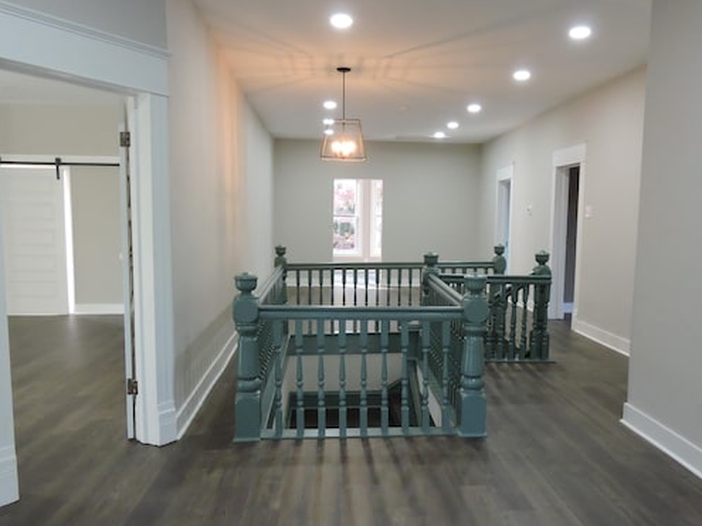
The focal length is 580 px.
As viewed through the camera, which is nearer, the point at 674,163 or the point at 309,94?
the point at 674,163

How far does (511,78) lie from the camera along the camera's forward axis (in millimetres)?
6079

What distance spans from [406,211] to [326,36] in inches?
271

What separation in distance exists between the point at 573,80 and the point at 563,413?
3769 mm

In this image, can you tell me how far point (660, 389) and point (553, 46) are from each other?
3009 mm

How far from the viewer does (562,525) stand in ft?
8.04

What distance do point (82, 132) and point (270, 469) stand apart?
20.4 feet

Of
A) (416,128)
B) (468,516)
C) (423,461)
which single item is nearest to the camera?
(468,516)

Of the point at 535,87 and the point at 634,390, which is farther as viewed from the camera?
the point at 535,87

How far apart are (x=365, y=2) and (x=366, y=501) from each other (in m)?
3.21

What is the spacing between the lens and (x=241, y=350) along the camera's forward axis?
11.3 feet

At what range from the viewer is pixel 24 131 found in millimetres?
7687

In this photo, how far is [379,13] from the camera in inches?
168

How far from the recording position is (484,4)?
4002 millimetres

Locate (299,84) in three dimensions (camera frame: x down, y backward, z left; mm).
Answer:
(-1995, -6633, 562)

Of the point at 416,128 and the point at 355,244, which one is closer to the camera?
the point at 416,128

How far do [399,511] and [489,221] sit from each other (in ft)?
28.3

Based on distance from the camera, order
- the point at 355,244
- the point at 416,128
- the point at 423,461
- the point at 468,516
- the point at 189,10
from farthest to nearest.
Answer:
the point at 355,244 > the point at 416,128 > the point at 189,10 > the point at 423,461 > the point at 468,516

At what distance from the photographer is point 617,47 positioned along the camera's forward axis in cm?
490

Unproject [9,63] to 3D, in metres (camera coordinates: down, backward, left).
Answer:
(-0.87, -2.66, 1.49)

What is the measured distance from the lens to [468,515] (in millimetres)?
2546

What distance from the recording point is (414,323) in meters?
5.92

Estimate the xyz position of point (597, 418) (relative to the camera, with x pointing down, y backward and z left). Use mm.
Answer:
(1067, -3818, -1687)
